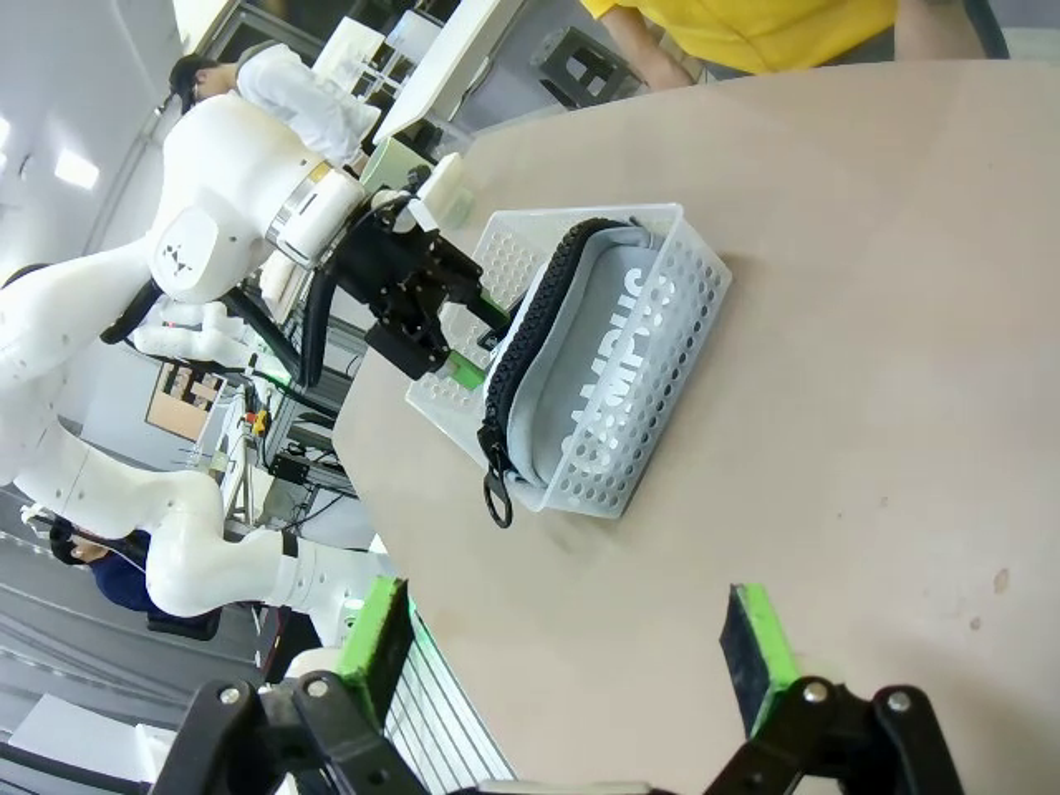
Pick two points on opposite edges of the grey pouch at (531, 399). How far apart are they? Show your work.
True span ≈ 21.3 cm
Edge pixels: (485, 498), (615, 222)
Apparent span = sqrt((615 - 485)^2 + (498 - 222)^2) = 305 px
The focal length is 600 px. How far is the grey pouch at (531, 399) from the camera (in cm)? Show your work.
Depth = focal length * true span / apparent span = 600 * 21.3 / 305 = 41.9 cm
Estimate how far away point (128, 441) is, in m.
3.744
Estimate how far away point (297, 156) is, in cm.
43.3
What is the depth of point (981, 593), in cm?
20.5
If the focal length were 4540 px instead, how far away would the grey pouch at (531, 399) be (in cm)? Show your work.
Depth = focal length * true span / apparent span = 4540 * 21.3 / 305 = 317.1 cm
